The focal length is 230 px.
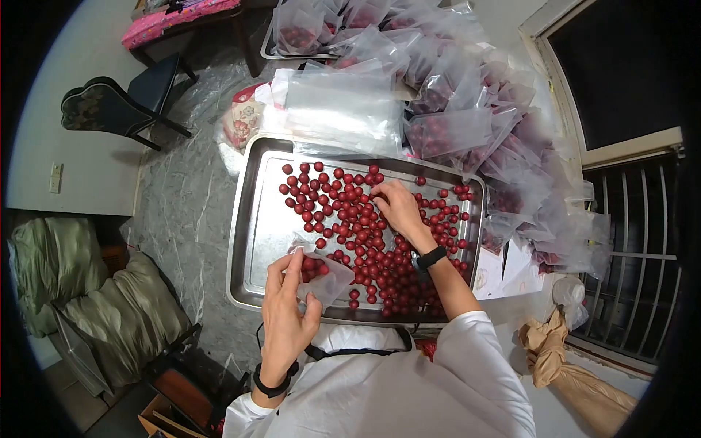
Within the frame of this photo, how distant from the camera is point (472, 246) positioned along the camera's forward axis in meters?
0.524

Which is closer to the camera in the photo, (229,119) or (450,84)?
(450,84)

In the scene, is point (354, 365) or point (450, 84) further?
point (450, 84)

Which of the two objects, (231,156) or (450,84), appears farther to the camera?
(231,156)

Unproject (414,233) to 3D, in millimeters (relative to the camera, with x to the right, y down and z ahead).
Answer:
(117, 32, 394)

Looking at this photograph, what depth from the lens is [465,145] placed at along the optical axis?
1.413 ft

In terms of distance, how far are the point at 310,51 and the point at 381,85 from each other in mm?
216

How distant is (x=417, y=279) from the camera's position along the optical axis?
490mm

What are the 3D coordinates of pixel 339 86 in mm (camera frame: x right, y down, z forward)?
(-23, -281, 431)

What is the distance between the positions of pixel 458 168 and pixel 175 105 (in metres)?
1.854

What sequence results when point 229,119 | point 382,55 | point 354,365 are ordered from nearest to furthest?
point 354,365
point 382,55
point 229,119

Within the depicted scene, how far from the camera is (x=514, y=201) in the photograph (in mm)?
408

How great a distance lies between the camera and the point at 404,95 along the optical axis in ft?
1.746

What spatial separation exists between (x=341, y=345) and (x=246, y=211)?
0.352 m

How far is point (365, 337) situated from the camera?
412mm

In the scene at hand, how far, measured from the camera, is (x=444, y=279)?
368 millimetres

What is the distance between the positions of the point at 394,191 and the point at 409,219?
6.0cm

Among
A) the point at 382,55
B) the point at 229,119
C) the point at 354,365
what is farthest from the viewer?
the point at 229,119

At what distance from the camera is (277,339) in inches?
9.17

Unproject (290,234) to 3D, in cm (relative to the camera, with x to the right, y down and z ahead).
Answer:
(-13.2, 4.0, 49.3)

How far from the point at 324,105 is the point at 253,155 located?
19.5cm

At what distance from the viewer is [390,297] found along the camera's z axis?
1.637 feet

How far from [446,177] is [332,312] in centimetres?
45.5
